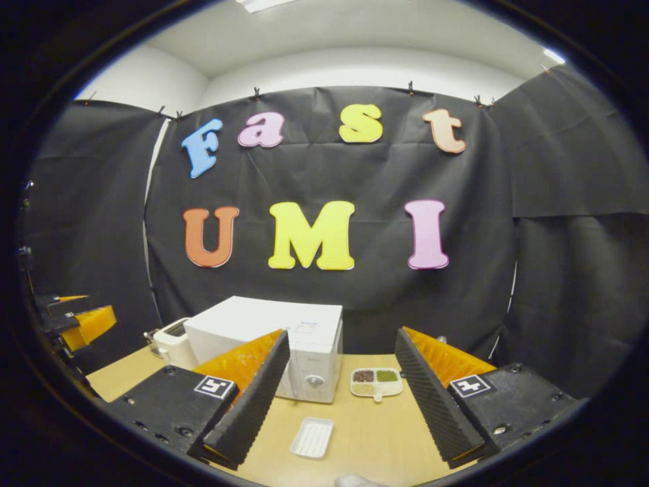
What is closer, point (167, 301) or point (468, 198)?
point (468, 198)

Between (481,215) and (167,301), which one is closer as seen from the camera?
(481,215)

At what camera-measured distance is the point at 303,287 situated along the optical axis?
0.868 meters

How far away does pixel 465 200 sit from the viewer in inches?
28.88

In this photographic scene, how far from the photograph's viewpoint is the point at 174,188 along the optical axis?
3.085 ft

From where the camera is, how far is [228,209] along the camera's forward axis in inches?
35.74

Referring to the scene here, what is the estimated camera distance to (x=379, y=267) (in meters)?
0.811

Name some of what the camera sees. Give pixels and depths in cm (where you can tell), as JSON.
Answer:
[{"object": "white toaster-like appliance", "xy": [174, 343], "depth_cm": 45.9}, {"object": "black cloth wall", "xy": [576, 202]}, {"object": "divided food tray", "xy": [376, 383], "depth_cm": 51.3}]

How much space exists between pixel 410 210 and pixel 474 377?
0.803 meters

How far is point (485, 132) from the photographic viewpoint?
2.293 ft

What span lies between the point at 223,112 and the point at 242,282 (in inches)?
40.34

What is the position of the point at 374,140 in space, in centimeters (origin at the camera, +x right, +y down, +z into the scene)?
(20.9, -50.3, 81.3)

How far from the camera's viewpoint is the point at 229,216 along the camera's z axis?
2.984 ft

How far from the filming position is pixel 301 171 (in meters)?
0.871

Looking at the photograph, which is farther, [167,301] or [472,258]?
[167,301]

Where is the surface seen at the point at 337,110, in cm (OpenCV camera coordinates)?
(4.7, -70.1, 82.8)

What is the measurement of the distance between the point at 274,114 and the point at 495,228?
3.876 feet

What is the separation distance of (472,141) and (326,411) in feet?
4.208
